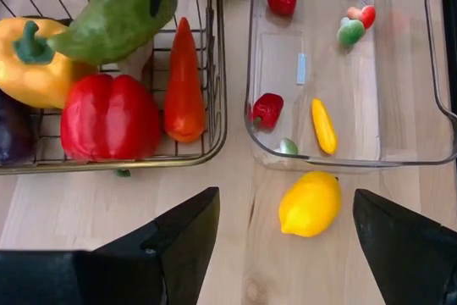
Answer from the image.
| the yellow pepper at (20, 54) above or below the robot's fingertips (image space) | Above |
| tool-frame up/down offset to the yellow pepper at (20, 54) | 2.3 in up |
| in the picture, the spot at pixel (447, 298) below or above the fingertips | Below |
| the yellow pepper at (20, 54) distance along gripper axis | 5.7 in |
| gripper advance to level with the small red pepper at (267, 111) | 7.2 in |
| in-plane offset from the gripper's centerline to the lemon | 1.6 in to the right; 2.8 in down |
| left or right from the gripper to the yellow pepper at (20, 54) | Left |
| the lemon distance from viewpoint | 9.8 in |
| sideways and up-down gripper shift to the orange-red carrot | 3.2 in to the left; 1.3 in up |
